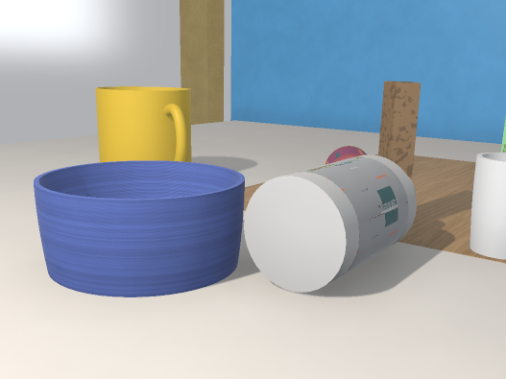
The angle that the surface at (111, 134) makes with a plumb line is 0°.
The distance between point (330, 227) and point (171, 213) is 8.0 cm.
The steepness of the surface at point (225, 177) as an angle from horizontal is 89°.
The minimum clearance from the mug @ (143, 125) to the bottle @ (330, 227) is 17.8 cm.
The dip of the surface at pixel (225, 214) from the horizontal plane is 88°.
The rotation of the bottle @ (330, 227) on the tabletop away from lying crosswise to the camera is 55°.
